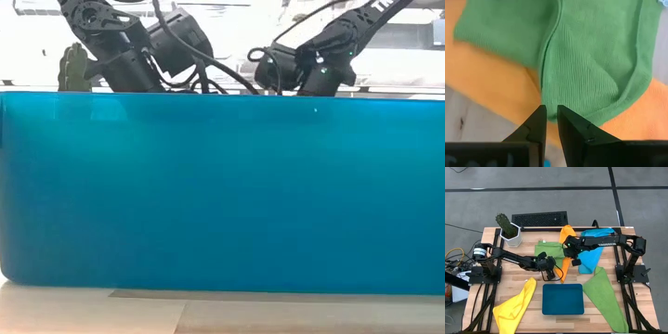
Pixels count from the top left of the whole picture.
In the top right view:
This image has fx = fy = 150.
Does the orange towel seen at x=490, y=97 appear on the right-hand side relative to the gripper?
No
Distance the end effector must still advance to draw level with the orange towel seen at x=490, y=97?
3.4 centimeters
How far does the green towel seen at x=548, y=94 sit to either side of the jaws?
Left 0.1 centimeters
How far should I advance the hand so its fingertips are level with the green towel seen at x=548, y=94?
2.4 centimeters
